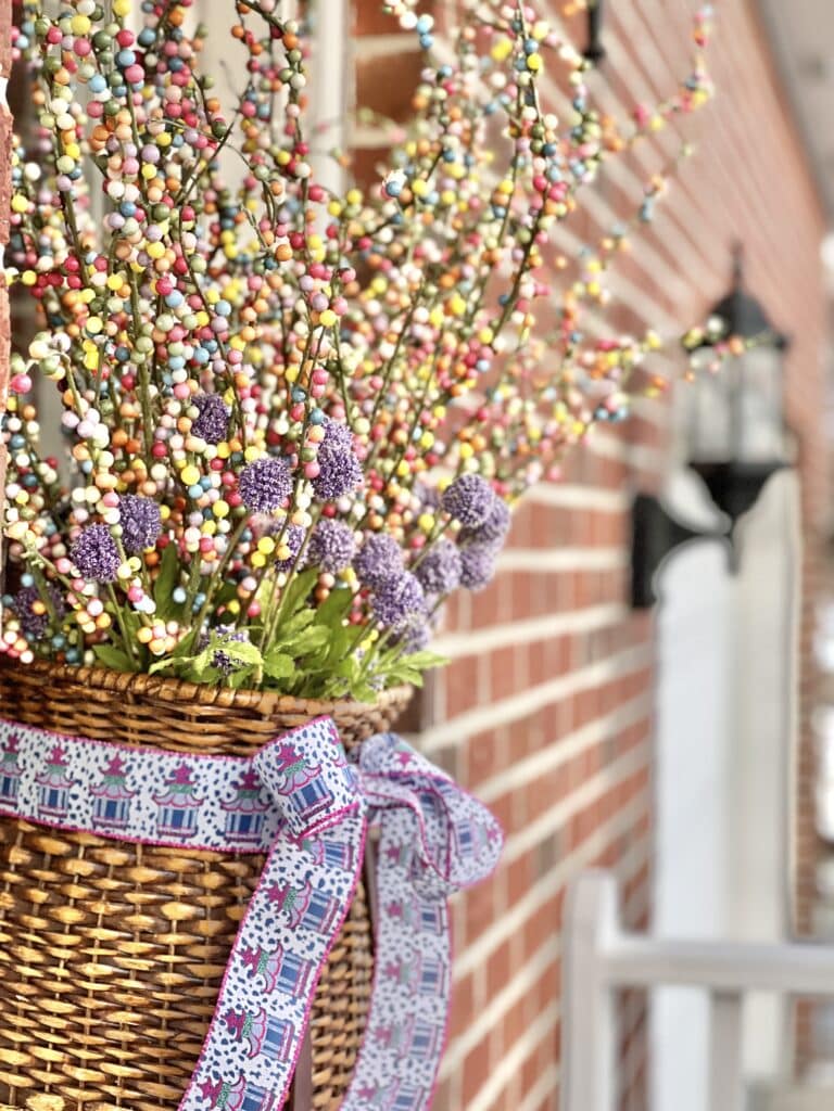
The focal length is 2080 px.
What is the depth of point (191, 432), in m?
1.262
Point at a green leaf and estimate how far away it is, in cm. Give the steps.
Position in the image: (167, 583)
Endpoints: (164, 618), (172, 544)
Span in the image = √((172 − 164)² + (618 − 544)²) = 74 px
Real span ≈ 4.7 cm
Depth = focal length × real span / span in the image = 2080 × 4.7 / 74 = 132.1 cm
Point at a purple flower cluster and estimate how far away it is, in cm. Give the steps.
Position in the image: (336, 463)
Endpoints: (332, 500), (339, 424)
Span in the image = √((339 − 332)² + (500 − 424)²) = 76 px
Real span ≈ 4.5 cm
Depth = focal length × real span / span in the image = 2080 × 4.5 / 76 = 123.2 cm
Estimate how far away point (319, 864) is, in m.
1.270
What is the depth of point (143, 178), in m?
1.248
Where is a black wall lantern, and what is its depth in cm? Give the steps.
Position in the image: (722, 434)
Endpoints: (645, 608), (738, 251)
Span in the image = √((738 − 645)² + (608 − 251)²) = 369 px
Real span ≈ 41.5 cm
Depth = focal length × real span / span in the image = 2080 × 41.5 / 369 = 233.9 cm
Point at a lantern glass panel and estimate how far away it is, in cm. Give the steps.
Position in the image: (758, 407)
Endpoints: (757, 462), (762, 344)
Span in the image = √((762 − 757)² + (462 − 344)²) = 118 px
Real span ≈ 13.6 cm
Depth = focal length × real span / span in the image = 2080 × 13.6 / 118 = 239.7 cm
